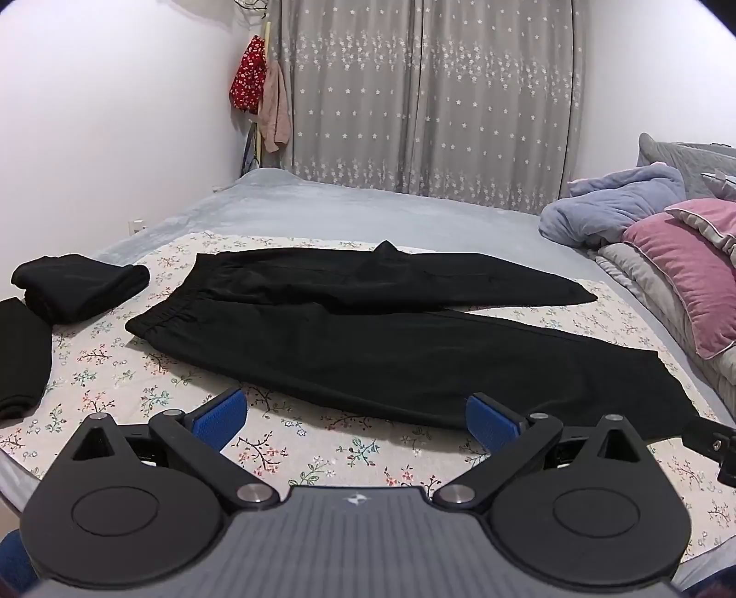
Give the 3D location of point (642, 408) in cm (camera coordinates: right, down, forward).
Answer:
(42.4, 13.7, 36.2)

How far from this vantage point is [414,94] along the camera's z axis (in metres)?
1.945

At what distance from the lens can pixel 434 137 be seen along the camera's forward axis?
2094mm

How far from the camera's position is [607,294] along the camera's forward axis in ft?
2.367

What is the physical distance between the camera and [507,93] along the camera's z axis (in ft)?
6.060

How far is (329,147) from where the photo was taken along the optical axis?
7.342 ft

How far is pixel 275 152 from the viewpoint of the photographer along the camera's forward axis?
90.26 inches

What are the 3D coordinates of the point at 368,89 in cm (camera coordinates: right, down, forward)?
(7.5, -156.4, 199.1)

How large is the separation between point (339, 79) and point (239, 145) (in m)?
0.868

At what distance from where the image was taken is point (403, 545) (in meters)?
0.049

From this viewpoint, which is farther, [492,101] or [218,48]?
[492,101]

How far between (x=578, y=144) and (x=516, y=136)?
51.2 cm

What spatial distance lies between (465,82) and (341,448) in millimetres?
2446

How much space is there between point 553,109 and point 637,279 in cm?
188.6

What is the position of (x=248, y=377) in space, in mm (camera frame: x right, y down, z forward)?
(-127, 71, 382)

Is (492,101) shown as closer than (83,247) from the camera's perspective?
No

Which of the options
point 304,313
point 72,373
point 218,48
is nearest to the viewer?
point 72,373

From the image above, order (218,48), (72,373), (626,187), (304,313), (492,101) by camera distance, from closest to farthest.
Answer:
(72,373) < (304,313) < (626,187) < (218,48) < (492,101)

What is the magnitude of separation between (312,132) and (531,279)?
206.3 cm

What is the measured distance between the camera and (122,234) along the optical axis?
52.65 inches

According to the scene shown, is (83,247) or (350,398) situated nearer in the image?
(350,398)

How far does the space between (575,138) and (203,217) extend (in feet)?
8.102

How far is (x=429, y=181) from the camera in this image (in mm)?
2262
